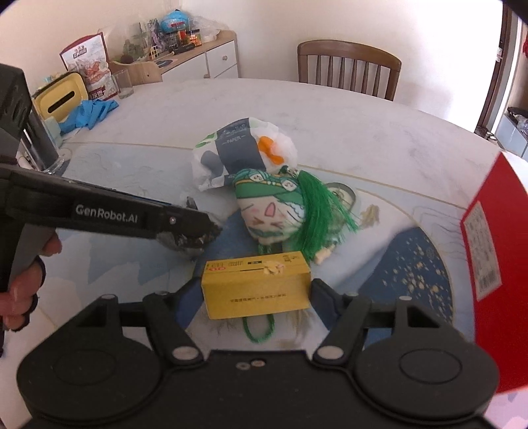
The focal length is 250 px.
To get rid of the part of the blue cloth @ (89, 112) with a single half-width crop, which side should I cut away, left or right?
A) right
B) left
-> B) left
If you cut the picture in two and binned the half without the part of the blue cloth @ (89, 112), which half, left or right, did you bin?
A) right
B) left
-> A) right
